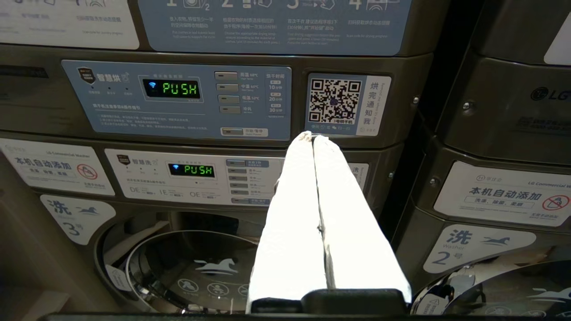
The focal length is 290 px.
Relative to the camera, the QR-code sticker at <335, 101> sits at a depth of 37.1cm.
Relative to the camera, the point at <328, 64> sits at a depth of 34.0cm.
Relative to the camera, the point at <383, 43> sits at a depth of 32.4cm.
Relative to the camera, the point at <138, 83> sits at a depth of 36.1cm.
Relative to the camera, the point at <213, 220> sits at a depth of 54.4cm.
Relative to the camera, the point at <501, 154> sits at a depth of 39.6cm.
